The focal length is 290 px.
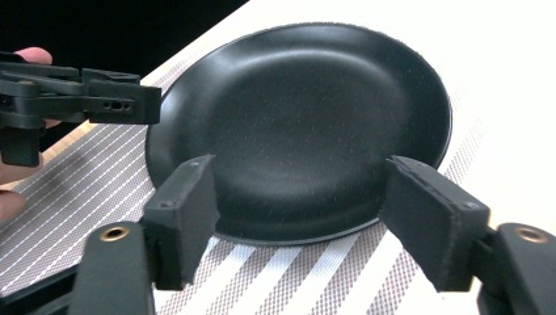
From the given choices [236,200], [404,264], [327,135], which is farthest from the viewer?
[327,135]

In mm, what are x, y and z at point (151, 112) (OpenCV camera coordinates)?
(-76, -27, 173)

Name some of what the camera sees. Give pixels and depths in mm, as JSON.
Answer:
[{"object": "plate", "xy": [302, 118], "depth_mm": 222}]

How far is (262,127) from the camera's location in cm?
22.3

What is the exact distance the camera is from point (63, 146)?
264 mm

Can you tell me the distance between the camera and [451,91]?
0.220 metres

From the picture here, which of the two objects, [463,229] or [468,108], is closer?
[463,229]

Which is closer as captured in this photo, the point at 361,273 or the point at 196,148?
the point at 361,273

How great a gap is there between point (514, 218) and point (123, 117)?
228 mm

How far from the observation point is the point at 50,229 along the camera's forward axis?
0.682ft

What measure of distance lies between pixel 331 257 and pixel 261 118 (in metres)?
0.119

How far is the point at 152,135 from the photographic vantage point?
8.27 inches

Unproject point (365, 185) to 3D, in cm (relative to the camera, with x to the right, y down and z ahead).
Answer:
(5.4, 1.7, 17.3)

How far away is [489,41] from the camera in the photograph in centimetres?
24.8

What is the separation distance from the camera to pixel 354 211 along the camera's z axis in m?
0.157

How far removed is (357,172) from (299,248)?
0.060 metres

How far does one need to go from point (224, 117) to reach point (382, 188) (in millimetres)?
136

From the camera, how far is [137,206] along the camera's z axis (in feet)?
0.678
